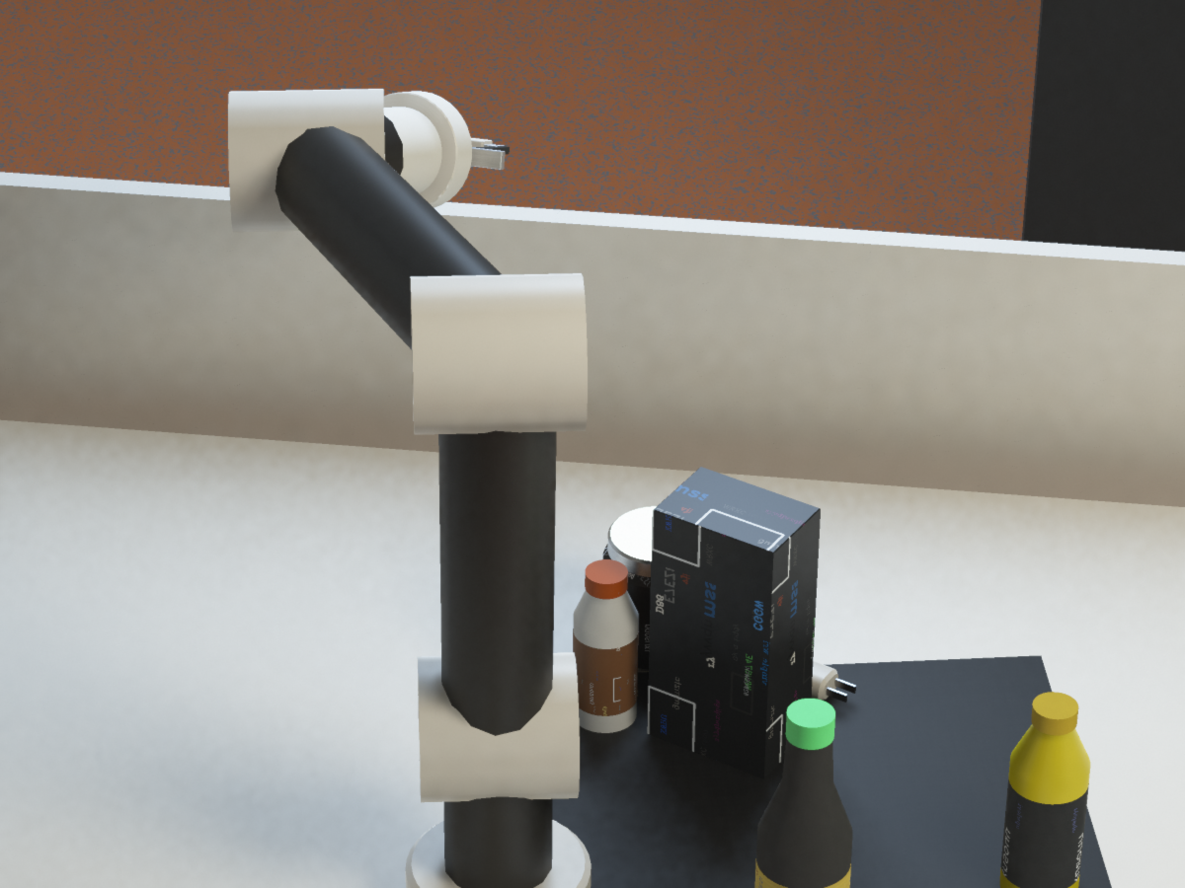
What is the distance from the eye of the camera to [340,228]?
242.6 cm

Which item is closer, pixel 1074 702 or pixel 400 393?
pixel 1074 702

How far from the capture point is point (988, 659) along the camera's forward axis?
2821 millimetres

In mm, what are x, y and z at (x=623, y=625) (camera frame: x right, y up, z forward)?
(22, -126, 2698)

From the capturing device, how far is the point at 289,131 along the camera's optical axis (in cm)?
252.1

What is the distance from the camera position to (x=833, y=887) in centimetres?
242.8

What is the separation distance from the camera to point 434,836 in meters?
2.589

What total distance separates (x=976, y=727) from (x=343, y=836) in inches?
18.15

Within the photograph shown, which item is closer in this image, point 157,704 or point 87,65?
point 157,704

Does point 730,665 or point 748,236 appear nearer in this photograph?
point 730,665

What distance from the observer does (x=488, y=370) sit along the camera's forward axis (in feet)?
7.387

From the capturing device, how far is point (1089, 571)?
2916 mm

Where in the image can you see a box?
(731, 618)

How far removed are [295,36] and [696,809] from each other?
3021mm

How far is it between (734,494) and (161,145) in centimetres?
272.8

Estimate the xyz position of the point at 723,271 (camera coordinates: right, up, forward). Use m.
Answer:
(0.101, 0.133, 2.990)

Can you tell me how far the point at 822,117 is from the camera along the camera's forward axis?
5.339 meters

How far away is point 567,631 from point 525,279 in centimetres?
61.3
